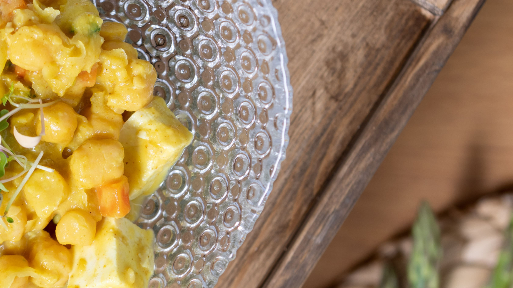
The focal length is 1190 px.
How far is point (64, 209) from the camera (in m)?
0.295
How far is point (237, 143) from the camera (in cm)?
33.0
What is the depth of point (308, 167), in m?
0.351
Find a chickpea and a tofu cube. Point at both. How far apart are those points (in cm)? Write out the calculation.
Chickpea: pixel (125, 80), depth ≈ 29.4 cm
Tofu cube: pixel (151, 146), depth ≈ 30.1 cm
Difference in the image plane ≈ 1.7 cm
Depth difference = 30.1 − 29.4 = 0.7 cm
Total distance = √(difference in the image plane² + depth difference²) = √(1.7² + 0.7²) = 1.8 cm
